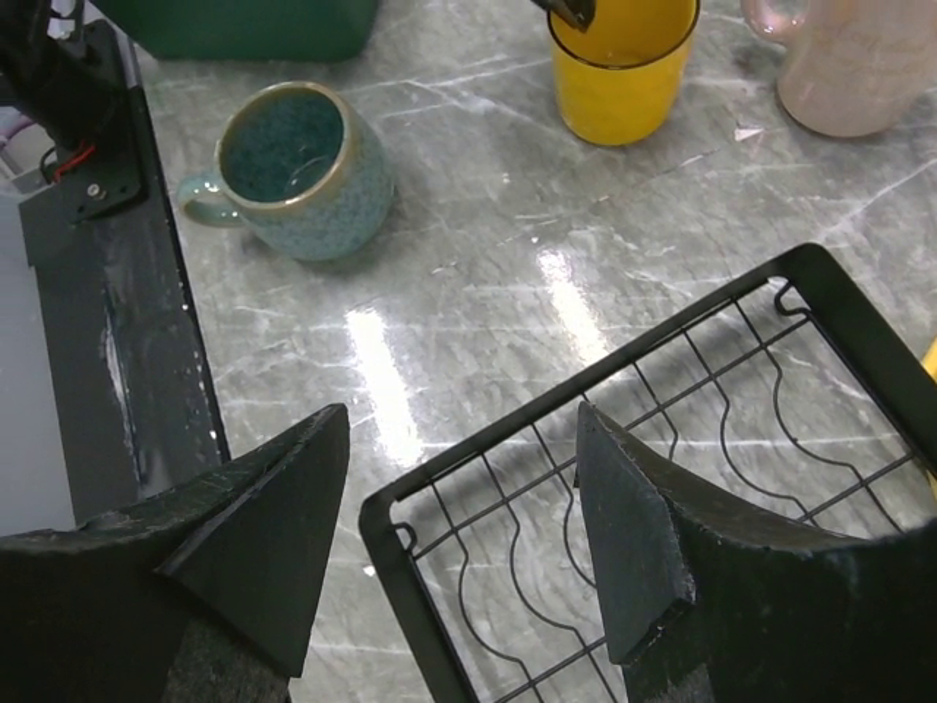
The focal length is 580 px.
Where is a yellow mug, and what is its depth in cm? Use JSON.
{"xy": [620, 69], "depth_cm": 33.1}
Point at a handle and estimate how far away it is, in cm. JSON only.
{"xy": [202, 204], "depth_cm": 38.9}
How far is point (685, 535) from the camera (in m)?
0.071
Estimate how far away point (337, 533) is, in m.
0.374
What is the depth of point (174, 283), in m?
0.443
